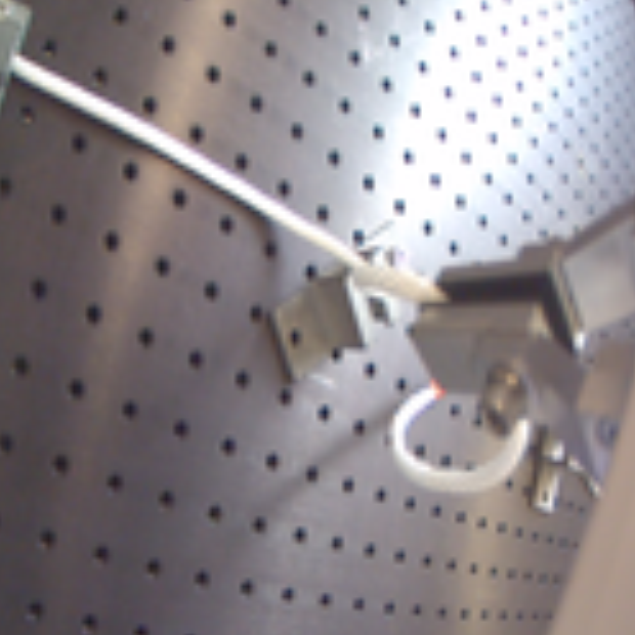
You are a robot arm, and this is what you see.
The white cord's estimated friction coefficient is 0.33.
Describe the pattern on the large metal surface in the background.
It has a regular grid of small dark round holes.
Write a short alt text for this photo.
Gripper holding a white cable near a perforated metal panel
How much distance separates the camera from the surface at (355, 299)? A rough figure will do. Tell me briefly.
The surface at (355, 299) sits about 256 millimetres away.
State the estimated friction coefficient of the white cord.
0.33
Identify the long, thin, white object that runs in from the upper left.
It is a white cable or cord.
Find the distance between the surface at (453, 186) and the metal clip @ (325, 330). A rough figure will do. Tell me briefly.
Approximately 125 millimetres.
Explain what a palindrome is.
A palindrome is a word or phrase that reads the same forwards and backwards.
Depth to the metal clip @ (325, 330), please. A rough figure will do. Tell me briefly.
277 millimetres or so.
